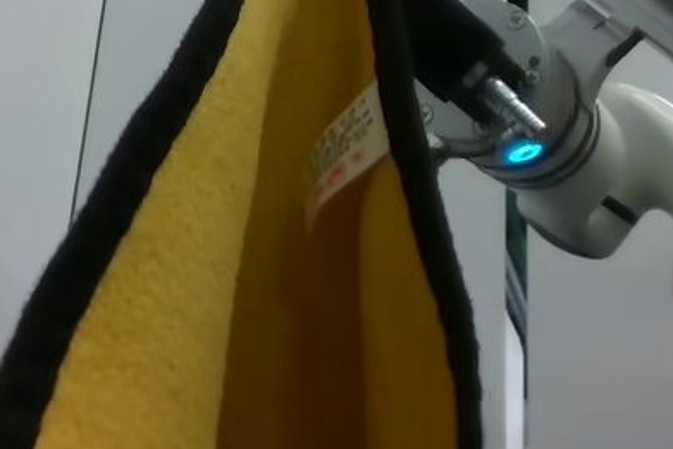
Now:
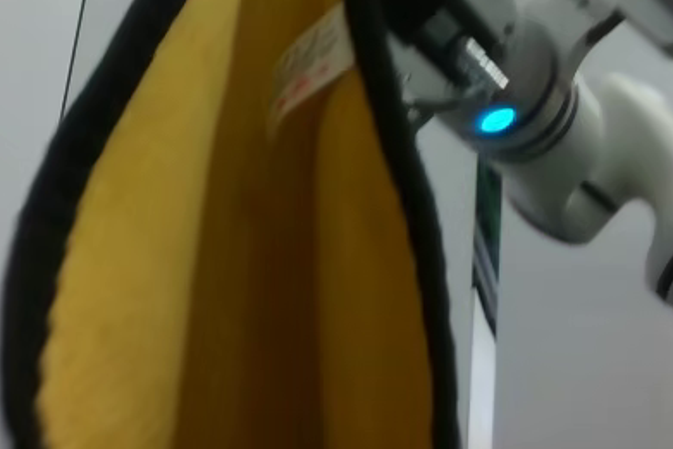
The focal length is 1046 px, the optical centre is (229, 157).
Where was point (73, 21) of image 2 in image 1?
[89, 41]
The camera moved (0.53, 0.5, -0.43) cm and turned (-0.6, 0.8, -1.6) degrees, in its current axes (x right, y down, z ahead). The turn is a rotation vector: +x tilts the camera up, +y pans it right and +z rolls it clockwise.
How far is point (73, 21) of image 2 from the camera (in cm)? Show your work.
In image 1: (89, 41)
Lens distortion: small
Corrected for the turn = (89, 41) rotated by (0.6, -0.8, 1.6) degrees = (77, 26)
Parallax in y = 26 - 21 = 5 px, too small to triangulate
Estimated depth ~ 103.4 cm
